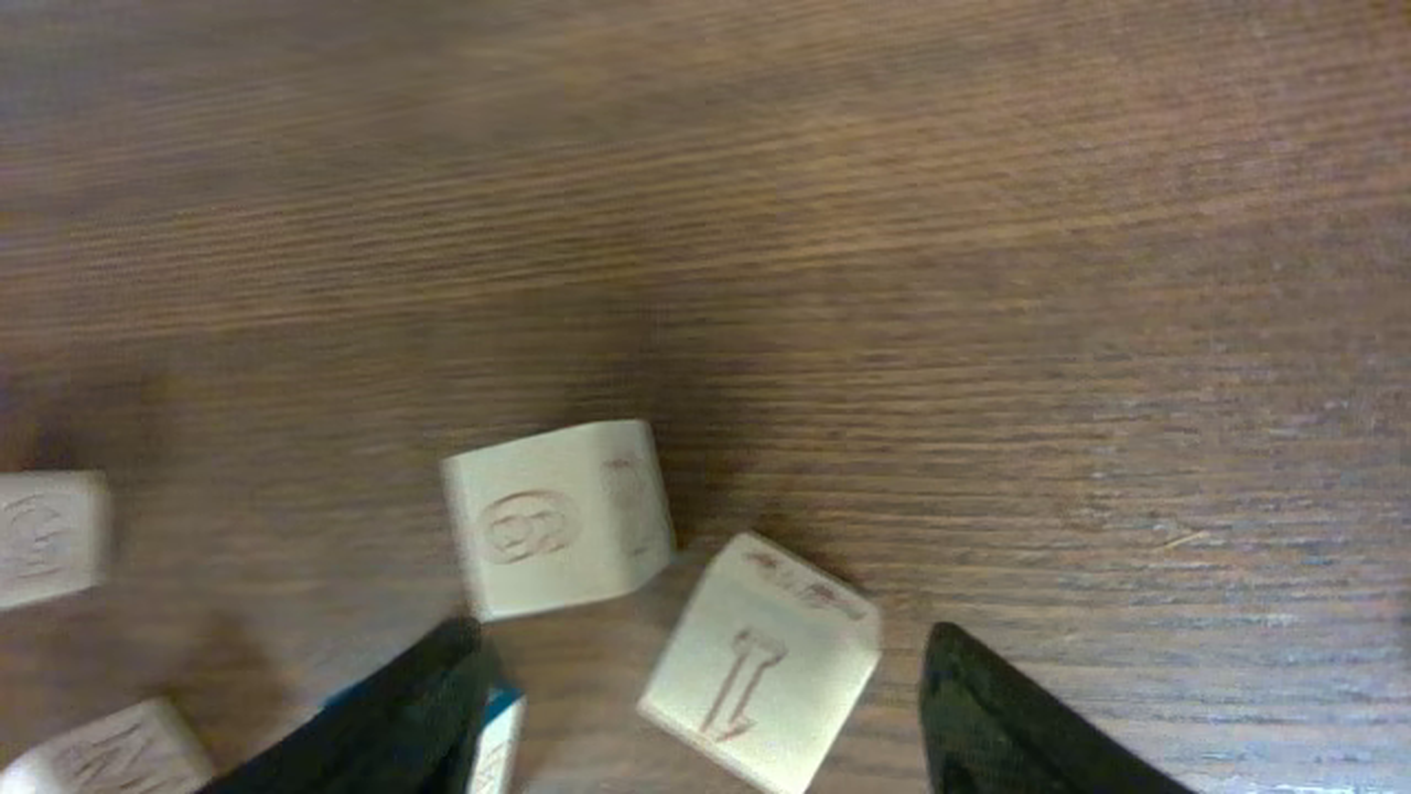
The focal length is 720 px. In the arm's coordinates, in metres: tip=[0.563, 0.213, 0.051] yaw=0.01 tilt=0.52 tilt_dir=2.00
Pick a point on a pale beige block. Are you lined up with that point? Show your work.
Pale beige block: pixel (766, 664)
Going straight down, the gripper lands at: (733, 609)
Gap right in the picture ≈ 0.006 m
Gap up in the picture ≈ -0.009 m
Picture right, in the arm's axes = (cos(yaw), sin(yaw)) = (cos(0.01), sin(0.01)) = (1.000, 0.010)
Picture up, in the arm's axes = (-sin(yaw), cos(yaw)) = (-0.010, 1.000)
Move = gap right · picture right + gap up · picture up = 0.006 · (1.000, 0.010) + (-0.009) · (-0.010, 1.000) = (0.006, -0.009) m
New position = tip + move = (0.563, 0.213) + (0.006, -0.009) = (0.569, 0.204) m
Length of the move = √(0.006² + (-0.009)²) = 0.011 m
Lined up (within 0.02 m)? 0.011 < 0.02, so yes
